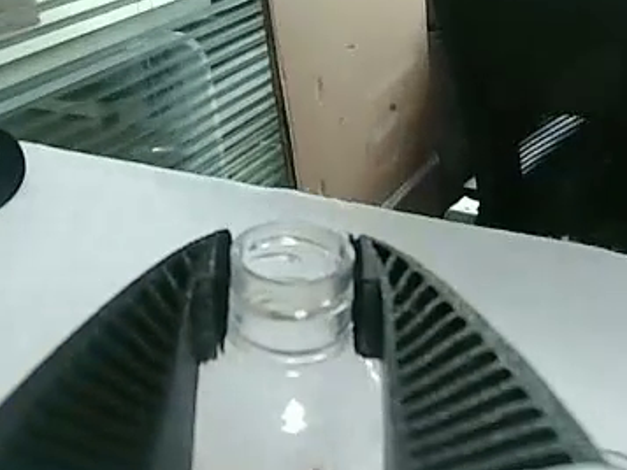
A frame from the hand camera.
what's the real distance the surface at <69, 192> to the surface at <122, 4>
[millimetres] 494
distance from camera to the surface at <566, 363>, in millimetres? 344
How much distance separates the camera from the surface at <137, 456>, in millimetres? 92
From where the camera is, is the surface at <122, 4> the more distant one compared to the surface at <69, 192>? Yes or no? Yes
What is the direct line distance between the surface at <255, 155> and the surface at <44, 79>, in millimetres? 408
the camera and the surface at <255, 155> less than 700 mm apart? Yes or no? No
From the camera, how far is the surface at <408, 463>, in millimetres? 93
